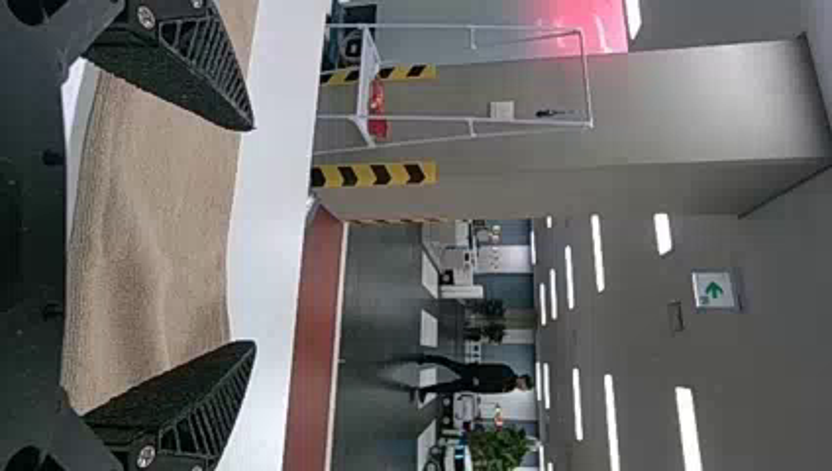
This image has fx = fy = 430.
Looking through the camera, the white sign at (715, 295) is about 2.73 metres away.
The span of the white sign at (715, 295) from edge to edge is 0.24 metres.
